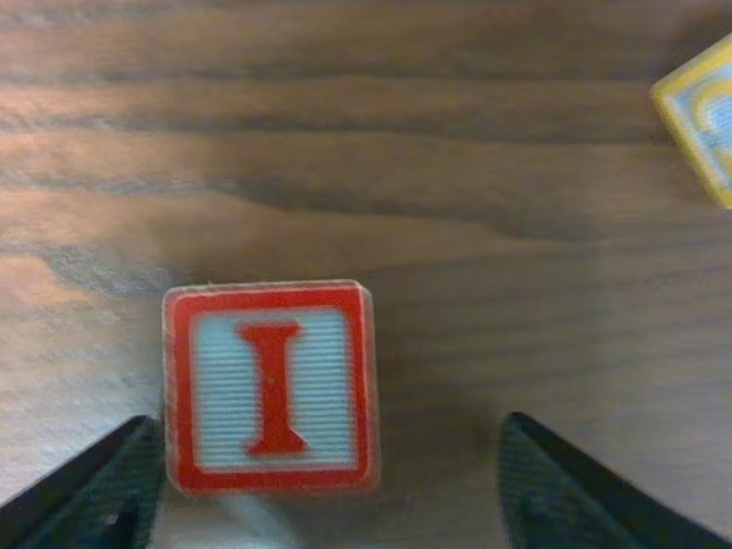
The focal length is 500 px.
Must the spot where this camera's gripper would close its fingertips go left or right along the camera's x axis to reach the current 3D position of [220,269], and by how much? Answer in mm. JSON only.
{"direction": "left", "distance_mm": 22}

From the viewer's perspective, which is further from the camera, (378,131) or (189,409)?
(378,131)

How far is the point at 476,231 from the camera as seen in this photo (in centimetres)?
10.5

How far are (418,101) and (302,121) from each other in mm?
25

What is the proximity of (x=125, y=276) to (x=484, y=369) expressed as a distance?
77 millimetres

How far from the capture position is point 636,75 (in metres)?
0.11

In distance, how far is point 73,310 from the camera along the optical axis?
0.10m

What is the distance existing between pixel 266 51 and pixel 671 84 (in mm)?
83

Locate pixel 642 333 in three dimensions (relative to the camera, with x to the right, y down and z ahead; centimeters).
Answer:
(5.6, 1.2, 10.6)

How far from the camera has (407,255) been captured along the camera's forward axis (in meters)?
0.10

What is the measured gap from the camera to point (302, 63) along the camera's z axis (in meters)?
0.10

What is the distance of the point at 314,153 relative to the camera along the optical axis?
104 mm

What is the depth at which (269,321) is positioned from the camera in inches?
2.82

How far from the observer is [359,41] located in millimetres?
106

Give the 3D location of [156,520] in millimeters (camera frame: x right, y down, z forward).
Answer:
(-43, 50, 97)

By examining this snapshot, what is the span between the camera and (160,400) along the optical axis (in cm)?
9.9

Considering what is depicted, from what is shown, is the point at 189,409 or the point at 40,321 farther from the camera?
the point at 40,321

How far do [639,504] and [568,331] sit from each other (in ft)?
0.14

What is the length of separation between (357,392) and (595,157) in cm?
7.4

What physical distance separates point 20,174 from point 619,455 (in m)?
0.14

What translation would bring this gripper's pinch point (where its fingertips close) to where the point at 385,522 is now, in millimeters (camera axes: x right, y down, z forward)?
(12, 16, 6)

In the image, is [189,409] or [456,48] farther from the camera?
[456,48]

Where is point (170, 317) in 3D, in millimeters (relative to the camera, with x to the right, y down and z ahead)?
(-29, 6, 71)

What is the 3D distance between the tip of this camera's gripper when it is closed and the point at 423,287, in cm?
3.9
